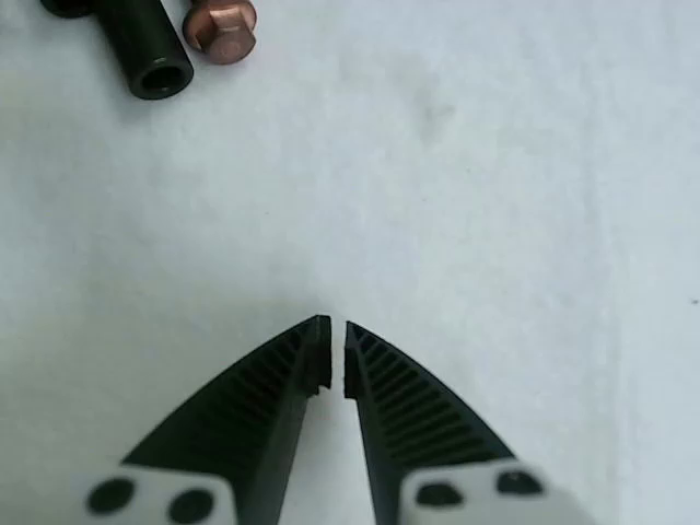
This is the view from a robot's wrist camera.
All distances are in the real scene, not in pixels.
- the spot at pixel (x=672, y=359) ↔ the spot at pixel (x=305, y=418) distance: 105 millimetres.
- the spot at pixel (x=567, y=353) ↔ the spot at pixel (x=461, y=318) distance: 31 millimetres.
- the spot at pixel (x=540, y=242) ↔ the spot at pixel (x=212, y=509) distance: 110 millimetres.
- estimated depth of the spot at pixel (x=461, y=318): 140 millimetres.
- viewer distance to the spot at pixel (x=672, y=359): 140 millimetres.
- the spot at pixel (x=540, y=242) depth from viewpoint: 142 millimetres.
